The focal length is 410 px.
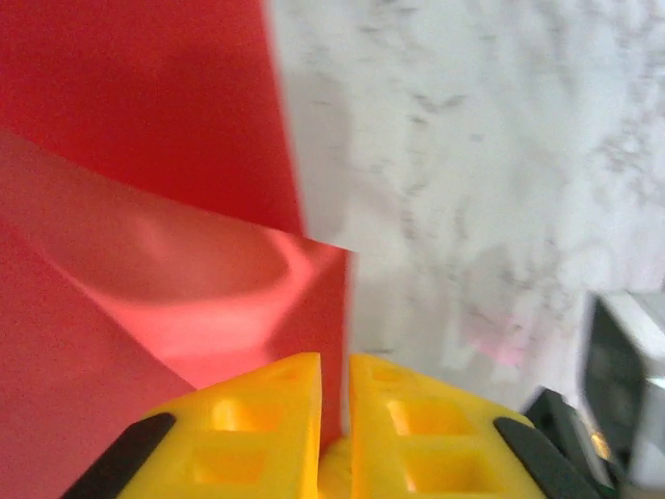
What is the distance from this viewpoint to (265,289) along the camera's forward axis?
0.363 ft

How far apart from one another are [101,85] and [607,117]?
0.950 feet

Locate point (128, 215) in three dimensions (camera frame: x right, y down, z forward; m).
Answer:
(-0.042, -0.007, 0.083)

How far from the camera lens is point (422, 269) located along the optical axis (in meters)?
0.163

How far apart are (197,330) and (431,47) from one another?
0.382 ft

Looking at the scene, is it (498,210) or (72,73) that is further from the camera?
(498,210)

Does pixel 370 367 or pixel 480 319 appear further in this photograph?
pixel 480 319

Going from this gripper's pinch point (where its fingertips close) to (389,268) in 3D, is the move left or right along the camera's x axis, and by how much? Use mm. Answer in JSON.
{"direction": "right", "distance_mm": 20}

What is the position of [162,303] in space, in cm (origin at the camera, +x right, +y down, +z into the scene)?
(-3.8, 1.3, 9.2)

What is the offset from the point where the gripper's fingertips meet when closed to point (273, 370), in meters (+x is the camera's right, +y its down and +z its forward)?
(-0.012, -0.006, -0.016)

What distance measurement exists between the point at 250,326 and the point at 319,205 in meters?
0.040

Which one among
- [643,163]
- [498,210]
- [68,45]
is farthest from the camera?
[643,163]

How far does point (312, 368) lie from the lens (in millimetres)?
80

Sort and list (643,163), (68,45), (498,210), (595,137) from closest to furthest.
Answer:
(68,45) < (498,210) < (595,137) < (643,163)

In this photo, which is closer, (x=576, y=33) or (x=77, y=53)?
(x=77, y=53)

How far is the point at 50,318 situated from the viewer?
0.258ft

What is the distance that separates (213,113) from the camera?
9.1 cm

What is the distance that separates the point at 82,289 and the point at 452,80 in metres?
0.135

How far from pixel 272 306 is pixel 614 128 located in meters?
0.276

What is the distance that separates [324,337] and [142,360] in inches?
2.26

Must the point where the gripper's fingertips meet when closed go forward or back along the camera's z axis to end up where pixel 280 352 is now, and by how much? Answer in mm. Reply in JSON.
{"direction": "forward", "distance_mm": 25}

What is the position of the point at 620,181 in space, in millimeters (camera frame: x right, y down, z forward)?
(221, -51, 307)

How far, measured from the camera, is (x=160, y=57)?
0.267 ft

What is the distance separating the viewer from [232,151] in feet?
0.315

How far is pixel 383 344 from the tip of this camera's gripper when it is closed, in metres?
0.066

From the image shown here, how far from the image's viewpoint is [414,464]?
0.056m

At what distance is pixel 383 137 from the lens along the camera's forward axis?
13.2cm
